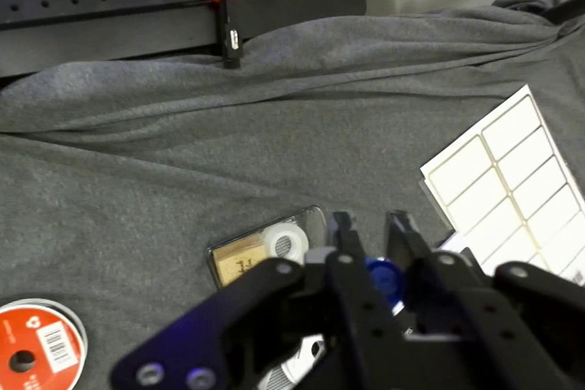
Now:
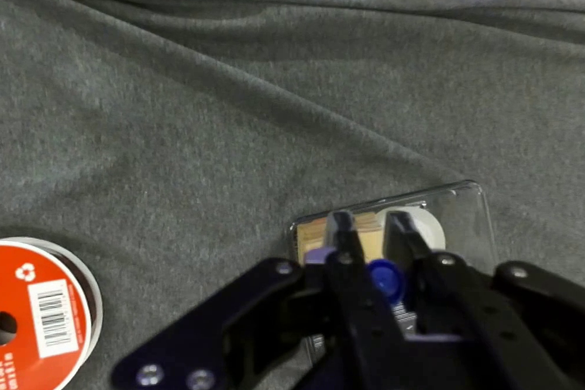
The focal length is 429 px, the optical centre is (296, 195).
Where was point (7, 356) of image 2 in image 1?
[32, 377]
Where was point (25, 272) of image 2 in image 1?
[32, 322]
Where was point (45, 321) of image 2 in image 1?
[52, 349]
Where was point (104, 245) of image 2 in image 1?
[80, 293]
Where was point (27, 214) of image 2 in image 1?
[22, 284]
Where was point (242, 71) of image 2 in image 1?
[150, 161]
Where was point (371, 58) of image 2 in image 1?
[235, 132]
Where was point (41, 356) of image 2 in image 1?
[54, 371]
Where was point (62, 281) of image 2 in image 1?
[59, 322]
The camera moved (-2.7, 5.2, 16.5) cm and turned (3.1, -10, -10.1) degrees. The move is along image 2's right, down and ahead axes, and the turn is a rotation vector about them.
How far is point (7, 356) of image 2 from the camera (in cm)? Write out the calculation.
In image 1: (32, 377)
Lens distortion: small
With the camera's turn undone = (32, 377) rotated by (-3.1, 10, 10.1) degrees = (95, 347)
Shift in x = 95 - 7 = 88 px
Pixels from centre = 95 - 296 = -201 px
Depth = (focal length * move right - pixels from centre * move ahead) / shift = (429 * (-2.7) - (-201) * 16.5) / 88 = (-1158.3 - (-3316.5)) / 88 = 2158.2 / 88 = 24.5 cm
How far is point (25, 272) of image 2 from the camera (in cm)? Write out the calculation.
In image 1: (32, 322)
Lens distortion: small
With the camera's turn undone = (32, 322) rotated by (-3.1, 10, 10.1) degrees = (105, 296)
Shift in x = 105 - 25 = 80 px
Pixels from centre = 105 - 296 = -191 px
Depth = (focal length * move right - pixels from centre * move ahead) / shift = (429 * (-2.7) - (-191) * 16.5) / 80 = (-1158.3 - (-3151.5)) / 80 = 1993.2 / 80 = 24.9 cm
